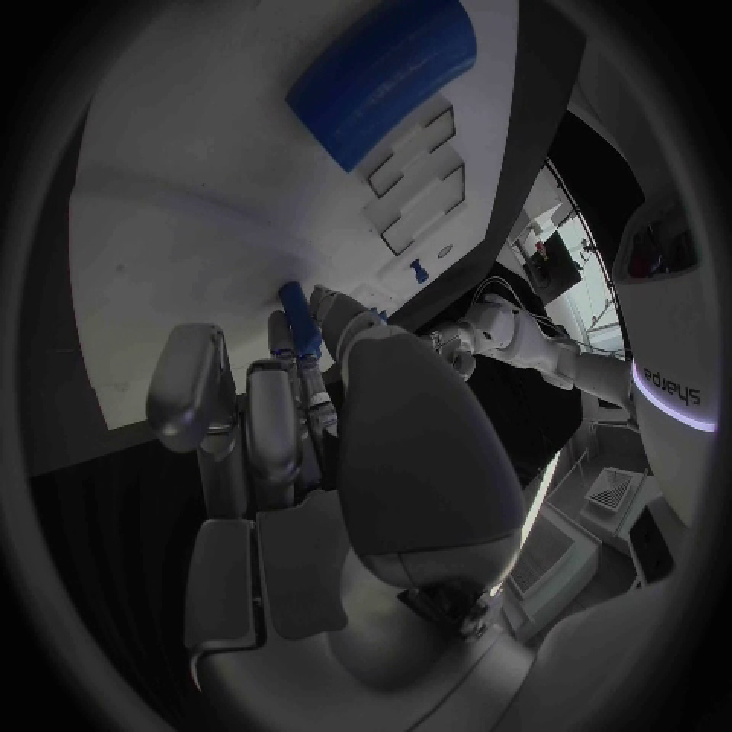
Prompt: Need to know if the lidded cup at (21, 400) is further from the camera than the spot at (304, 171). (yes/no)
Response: not found

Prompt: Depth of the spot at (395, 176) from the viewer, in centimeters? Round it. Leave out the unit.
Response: 9

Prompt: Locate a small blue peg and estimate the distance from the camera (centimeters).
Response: (299, 324), 12 centimetres

